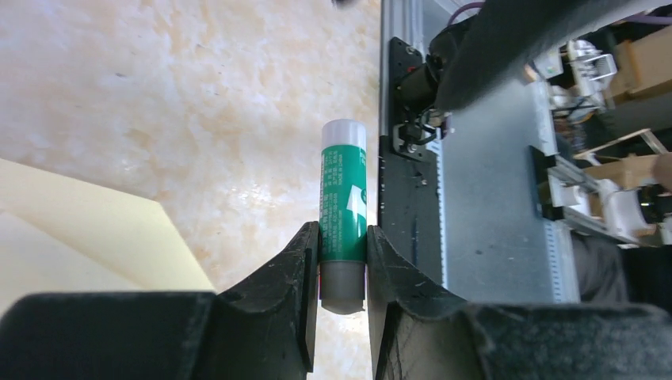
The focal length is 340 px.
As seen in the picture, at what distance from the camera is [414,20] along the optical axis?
1.956ft

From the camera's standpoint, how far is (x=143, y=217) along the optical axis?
278 millimetres

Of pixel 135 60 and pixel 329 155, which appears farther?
pixel 135 60

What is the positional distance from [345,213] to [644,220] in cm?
110.1

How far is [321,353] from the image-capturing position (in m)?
0.351

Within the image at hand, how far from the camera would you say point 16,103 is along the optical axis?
0.813ft

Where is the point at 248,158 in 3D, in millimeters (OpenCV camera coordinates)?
(-95, -32, 351)

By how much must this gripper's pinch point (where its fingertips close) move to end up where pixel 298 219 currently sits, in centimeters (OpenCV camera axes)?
(-4.7, 1.3, 22.1)

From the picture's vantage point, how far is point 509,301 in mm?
578

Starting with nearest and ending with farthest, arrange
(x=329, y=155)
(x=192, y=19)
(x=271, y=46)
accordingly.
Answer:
(x=329, y=155)
(x=192, y=19)
(x=271, y=46)

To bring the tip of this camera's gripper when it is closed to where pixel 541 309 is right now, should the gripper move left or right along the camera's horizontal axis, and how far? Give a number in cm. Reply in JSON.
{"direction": "right", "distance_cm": 1.9}

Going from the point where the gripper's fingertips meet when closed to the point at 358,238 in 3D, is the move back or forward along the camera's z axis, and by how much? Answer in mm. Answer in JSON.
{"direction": "back", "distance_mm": 18}

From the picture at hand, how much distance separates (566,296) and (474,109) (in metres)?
0.438

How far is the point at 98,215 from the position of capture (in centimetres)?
26.0

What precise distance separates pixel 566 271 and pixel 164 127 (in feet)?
2.668

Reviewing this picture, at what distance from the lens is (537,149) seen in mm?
774

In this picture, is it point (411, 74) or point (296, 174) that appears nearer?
point (296, 174)

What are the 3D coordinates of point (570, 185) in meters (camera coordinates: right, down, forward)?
(0.575, -0.011, 0.851)

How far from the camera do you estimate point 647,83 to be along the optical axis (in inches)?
133.51

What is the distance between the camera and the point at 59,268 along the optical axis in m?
0.240

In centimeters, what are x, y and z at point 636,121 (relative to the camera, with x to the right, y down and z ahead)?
(321.1, -74.7, 368.2)

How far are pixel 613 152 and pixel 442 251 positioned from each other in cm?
386.0

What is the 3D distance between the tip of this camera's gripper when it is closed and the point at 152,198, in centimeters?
21.2

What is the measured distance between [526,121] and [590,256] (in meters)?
0.404

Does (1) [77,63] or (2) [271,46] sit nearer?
(1) [77,63]

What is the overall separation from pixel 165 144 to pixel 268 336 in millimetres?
298

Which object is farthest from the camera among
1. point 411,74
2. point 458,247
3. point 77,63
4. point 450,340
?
point 458,247
